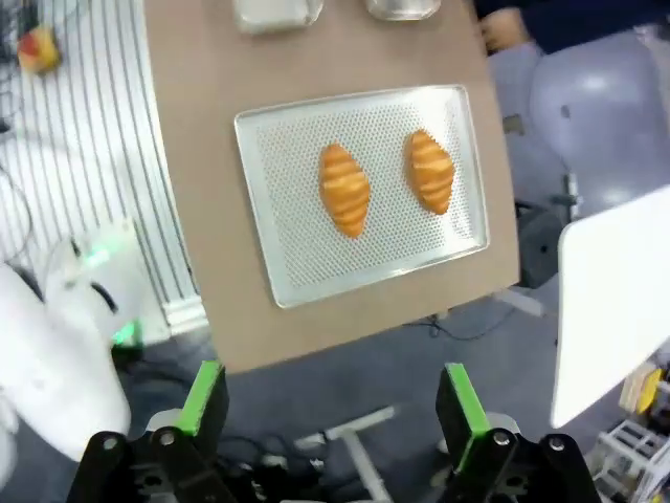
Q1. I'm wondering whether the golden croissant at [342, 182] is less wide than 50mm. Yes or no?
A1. No

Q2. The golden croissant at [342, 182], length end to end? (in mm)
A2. 130mm

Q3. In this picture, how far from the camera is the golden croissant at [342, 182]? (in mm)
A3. 543mm

